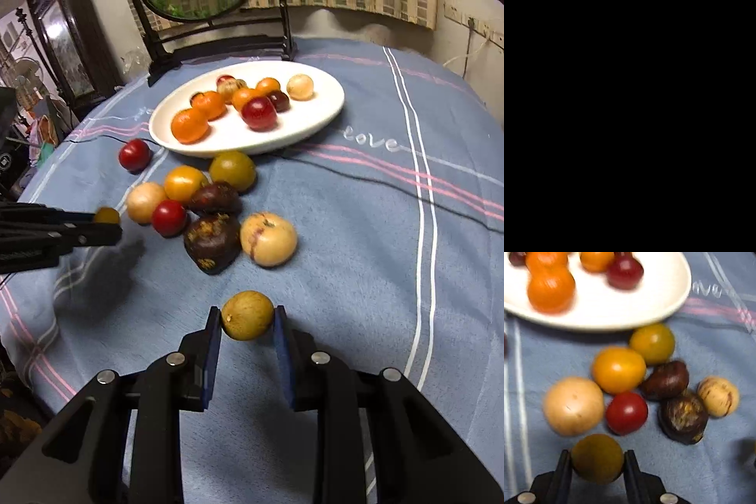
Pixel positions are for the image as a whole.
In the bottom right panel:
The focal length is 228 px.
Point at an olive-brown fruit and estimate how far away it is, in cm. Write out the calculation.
Position in the image: (596, 458)
Endpoints: (577, 473), (619, 446)
Size in pixels = sqrt((619 - 577)**2 + (473 - 446)**2) = 50 px
Real size ~ 2.5 cm
Distance from the camera = focal length * real size / size in pixels = 228 * 2.5 / 50 = 11.4 cm
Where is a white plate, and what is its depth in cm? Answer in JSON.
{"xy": [656, 300], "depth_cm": 22.3}
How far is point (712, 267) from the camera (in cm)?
28.8
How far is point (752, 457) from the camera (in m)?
0.186
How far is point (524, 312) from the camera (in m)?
0.165
